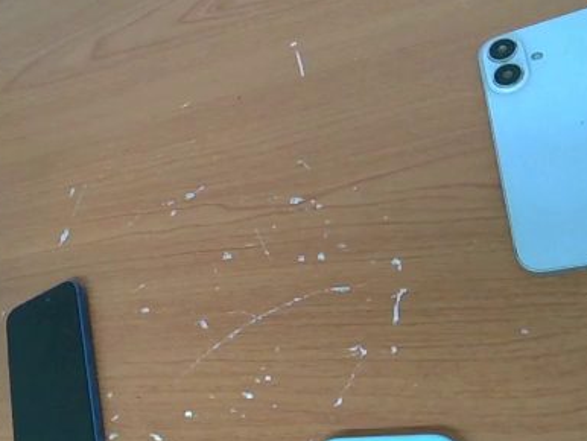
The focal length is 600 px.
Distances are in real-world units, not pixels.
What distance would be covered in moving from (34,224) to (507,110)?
355 millimetres

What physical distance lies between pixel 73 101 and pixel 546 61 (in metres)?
0.368

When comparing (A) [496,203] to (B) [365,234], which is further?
(B) [365,234]

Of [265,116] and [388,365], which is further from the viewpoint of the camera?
[265,116]

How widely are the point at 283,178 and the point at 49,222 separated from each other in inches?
7.97

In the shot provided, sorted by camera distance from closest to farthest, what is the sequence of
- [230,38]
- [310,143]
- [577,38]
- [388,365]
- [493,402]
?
[493,402] → [388,365] → [577,38] → [310,143] → [230,38]

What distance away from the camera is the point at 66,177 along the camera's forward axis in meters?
0.475

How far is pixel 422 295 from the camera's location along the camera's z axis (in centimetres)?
32.2

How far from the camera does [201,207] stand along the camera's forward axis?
0.406 metres

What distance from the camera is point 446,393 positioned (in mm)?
296

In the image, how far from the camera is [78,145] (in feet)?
1.590

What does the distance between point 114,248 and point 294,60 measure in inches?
7.25

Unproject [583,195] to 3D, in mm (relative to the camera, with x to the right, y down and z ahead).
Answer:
(142, -12, 306)

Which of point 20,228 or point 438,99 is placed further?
point 20,228

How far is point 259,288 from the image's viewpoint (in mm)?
362

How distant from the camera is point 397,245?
33.9cm

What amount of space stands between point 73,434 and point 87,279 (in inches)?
4.42

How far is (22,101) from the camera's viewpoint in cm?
54.3

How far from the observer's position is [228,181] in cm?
40.6

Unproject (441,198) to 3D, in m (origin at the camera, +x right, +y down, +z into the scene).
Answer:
(0.082, -0.012, 0.341)

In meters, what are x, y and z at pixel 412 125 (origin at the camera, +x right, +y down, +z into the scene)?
(0.070, -0.056, 0.368)

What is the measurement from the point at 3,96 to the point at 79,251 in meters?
0.221

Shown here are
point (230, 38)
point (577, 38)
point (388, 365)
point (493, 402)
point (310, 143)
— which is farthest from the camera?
point (230, 38)
